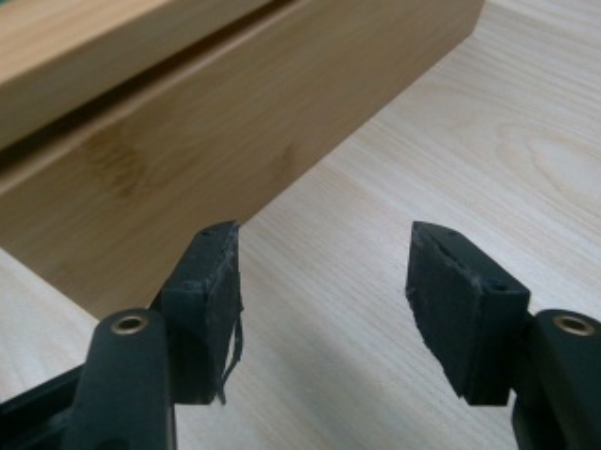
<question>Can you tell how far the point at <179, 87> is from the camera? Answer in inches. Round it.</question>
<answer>About 4 inches from the camera.</answer>
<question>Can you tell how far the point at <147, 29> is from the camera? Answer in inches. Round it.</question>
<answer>About 3 inches from the camera.</answer>
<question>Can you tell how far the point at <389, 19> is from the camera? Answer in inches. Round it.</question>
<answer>About 6 inches from the camera.</answer>
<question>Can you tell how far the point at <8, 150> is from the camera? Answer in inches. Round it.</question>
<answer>About 3 inches from the camera.</answer>
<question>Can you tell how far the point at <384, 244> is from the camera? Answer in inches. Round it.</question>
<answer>About 6 inches from the camera.</answer>
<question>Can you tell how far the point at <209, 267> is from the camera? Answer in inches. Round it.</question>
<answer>About 3 inches from the camera.</answer>
